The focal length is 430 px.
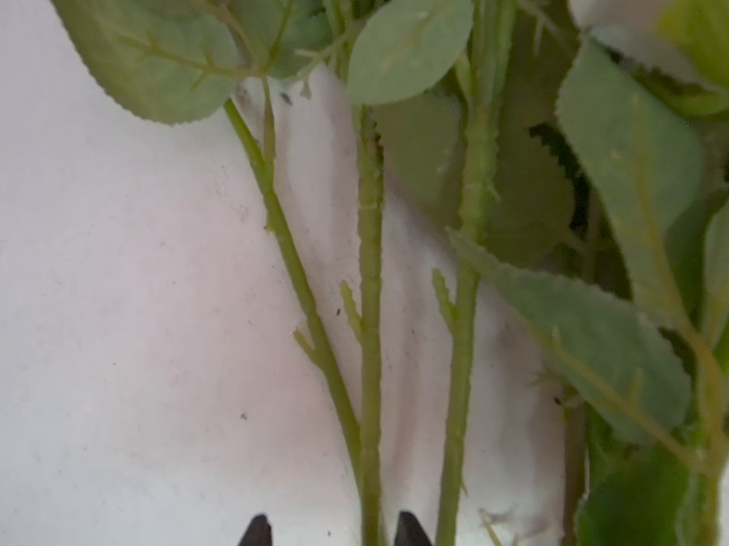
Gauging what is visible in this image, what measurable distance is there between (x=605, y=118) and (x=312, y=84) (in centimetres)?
8.7

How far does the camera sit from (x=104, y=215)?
14.0 centimetres

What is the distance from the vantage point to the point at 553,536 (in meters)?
0.12

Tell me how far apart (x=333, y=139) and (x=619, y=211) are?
3.24 inches

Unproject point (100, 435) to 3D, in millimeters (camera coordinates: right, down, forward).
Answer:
(-87, 50, 131)

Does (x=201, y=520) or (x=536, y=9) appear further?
(x=201, y=520)

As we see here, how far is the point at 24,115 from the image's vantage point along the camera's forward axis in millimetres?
147

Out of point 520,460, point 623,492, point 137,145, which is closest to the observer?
point 623,492

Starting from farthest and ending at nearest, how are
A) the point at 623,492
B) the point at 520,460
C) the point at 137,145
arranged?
the point at 137,145 > the point at 520,460 > the point at 623,492

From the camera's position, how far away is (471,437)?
0.405ft

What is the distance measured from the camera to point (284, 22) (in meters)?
0.13

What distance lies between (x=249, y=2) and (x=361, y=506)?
0.475 ft

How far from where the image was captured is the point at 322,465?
0.12 m

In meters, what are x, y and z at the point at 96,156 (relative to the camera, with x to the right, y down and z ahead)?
(-0.094, -0.038, 0.143)

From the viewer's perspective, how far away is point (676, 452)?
0.08m

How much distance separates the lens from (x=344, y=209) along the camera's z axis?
0.13 meters

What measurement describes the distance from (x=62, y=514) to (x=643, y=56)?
0.20 m

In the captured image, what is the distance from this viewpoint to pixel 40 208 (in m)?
0.14

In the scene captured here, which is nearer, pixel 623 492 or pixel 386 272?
pixel 623 492

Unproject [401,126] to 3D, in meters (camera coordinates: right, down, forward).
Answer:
(0.008, -0.034, 0.109)

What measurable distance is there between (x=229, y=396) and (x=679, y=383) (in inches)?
4.38

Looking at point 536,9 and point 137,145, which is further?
point 137,145

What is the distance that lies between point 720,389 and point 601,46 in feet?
0.21
